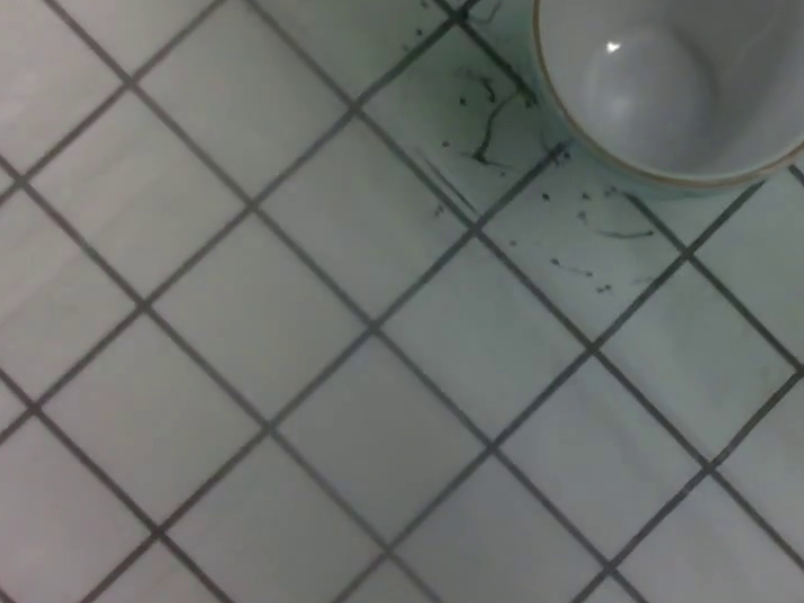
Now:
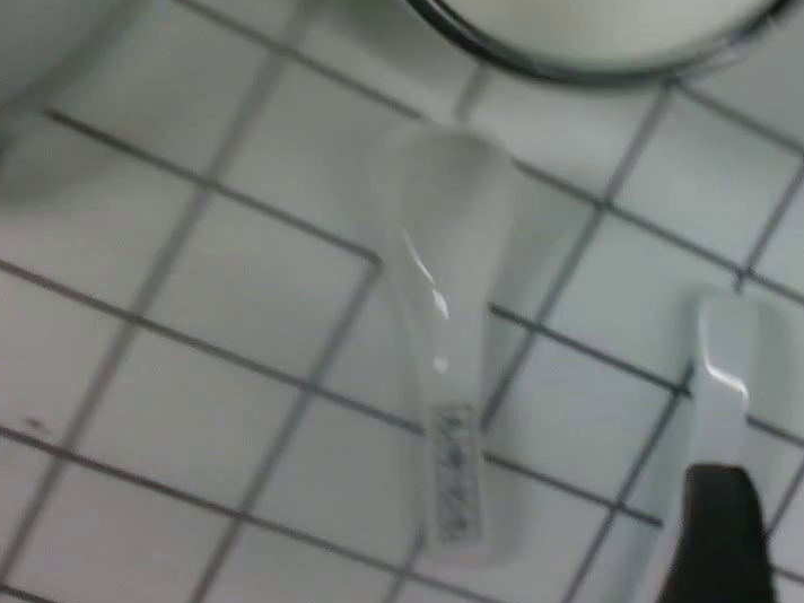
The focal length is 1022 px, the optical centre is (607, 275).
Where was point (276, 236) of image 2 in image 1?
out of view
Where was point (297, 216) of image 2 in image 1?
out of view
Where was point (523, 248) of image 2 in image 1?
out of view
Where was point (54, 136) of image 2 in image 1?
out of view
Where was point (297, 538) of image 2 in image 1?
out of view
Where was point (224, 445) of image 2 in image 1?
out of view
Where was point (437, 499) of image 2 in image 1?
out of view
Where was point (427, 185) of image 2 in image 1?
out of view
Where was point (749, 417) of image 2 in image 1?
out of view
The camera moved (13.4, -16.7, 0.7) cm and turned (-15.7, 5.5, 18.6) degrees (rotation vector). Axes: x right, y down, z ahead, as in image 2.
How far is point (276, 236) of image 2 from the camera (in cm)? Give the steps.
In image 1: out of view, so can't triangulate
Depth by eye ≈ 26.7 cm
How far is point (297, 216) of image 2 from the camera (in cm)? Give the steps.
In image 1: out of view, so can't triangulate
Depth by eye ≈ 26.7 cm
